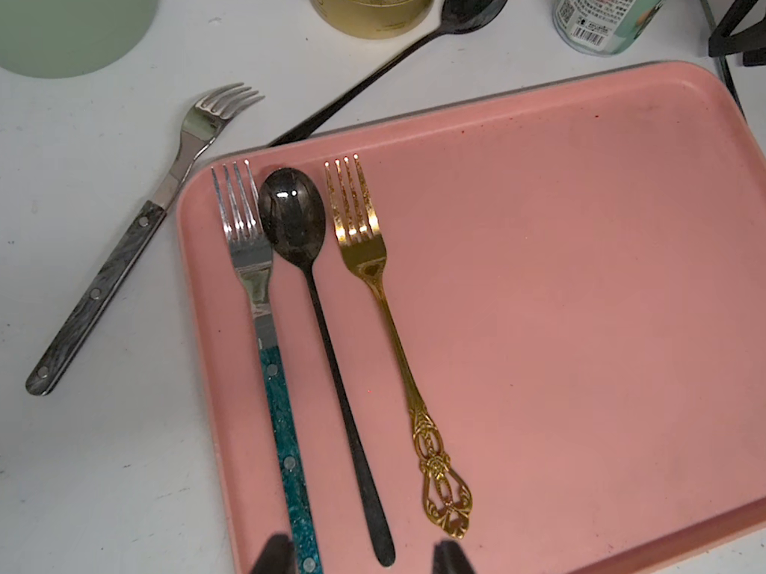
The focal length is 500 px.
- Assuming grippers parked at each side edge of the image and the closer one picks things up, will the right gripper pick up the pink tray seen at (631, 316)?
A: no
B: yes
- B
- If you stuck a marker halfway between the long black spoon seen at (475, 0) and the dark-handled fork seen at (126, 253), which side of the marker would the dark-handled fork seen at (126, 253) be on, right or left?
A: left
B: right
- A
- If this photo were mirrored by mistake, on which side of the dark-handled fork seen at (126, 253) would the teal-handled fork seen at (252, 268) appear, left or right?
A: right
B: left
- B
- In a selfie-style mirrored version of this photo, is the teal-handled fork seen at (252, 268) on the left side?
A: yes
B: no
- B
